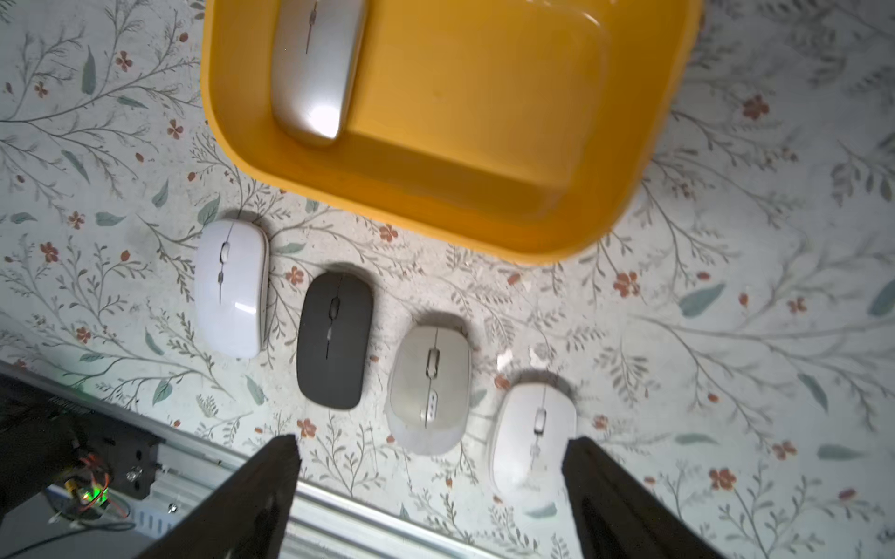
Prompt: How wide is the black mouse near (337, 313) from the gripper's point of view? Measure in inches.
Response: 2.2 in, roughly.

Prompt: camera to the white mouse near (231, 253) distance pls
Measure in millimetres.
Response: I'd say 248 mm.

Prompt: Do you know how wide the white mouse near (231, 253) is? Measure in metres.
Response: 0.060 m, roughly.

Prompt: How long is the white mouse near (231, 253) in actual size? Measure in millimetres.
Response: It comes to about 108 mm.

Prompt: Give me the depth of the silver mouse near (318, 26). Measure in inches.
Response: I'd estimate 7.9 in.

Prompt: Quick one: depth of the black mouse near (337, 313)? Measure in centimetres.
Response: Roughly 24.5 cm.

